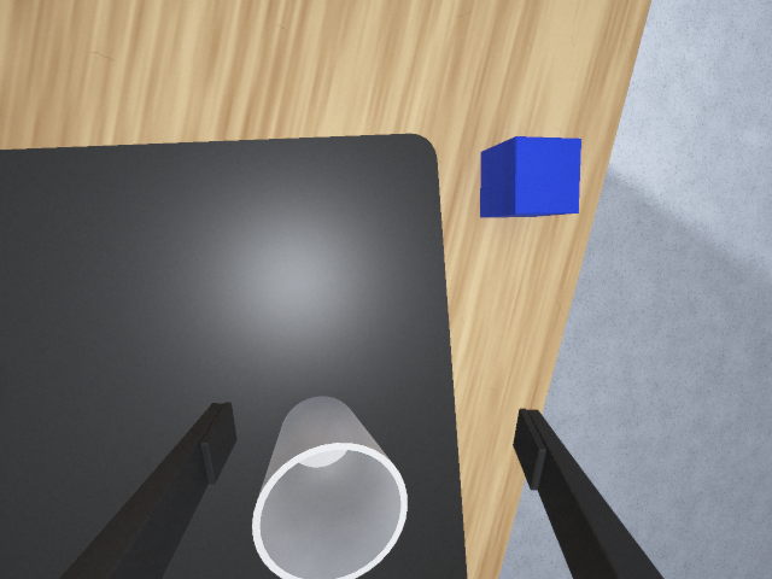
how far from the cup are the gripper tips right now
(Unit: centimetres)
10.6
how far from the spot at (98, 233) are the gripper tips right now
(Unit: centimetres)
17.2
how far from the block are the gripper tips right now
(Unit: centimetres)
15.2
how far from the spot at (428, 249) are the gripper tips right now
(Unit: centimetres)
13.0
how far from the spot at (68, 322) are the gripper tips right now
(Unit: centimetres)
17.3
